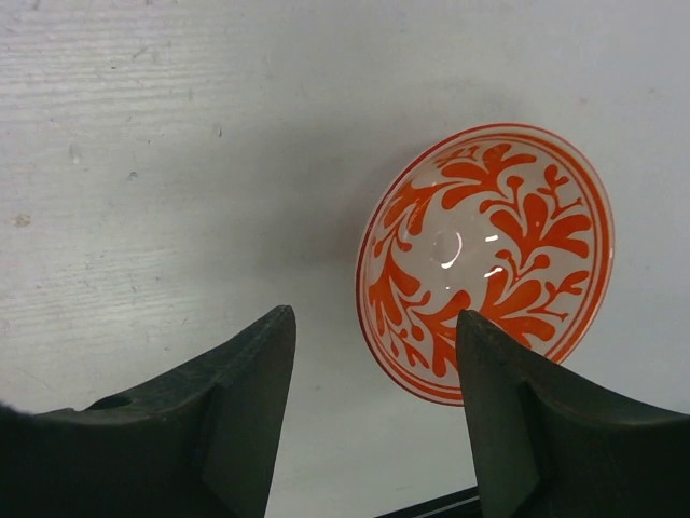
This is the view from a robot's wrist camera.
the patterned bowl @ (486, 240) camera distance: 23.0 cm.
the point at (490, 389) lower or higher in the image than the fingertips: Lower.
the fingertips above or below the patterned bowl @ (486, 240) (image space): Below.
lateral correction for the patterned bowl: 5.4 cm to the right.
